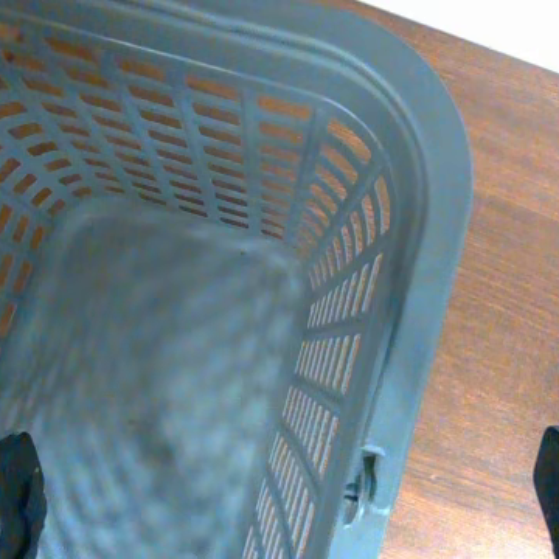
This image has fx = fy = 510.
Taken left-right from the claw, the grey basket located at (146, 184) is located 11.2cm left.
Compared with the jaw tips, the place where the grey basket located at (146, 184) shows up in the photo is higher.
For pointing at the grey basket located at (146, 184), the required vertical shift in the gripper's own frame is down.
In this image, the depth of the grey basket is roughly 38.7cm.
